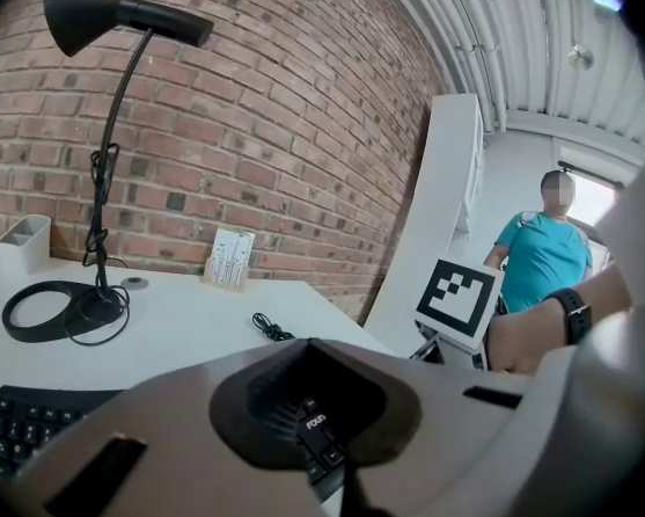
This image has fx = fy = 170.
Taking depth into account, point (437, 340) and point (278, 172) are 19.5 inches apart.
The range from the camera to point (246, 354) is 3.1 inches.
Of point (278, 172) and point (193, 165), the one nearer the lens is point (193, 165).
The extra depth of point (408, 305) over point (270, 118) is 19.2 inches.
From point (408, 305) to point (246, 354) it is 37.1 inches.
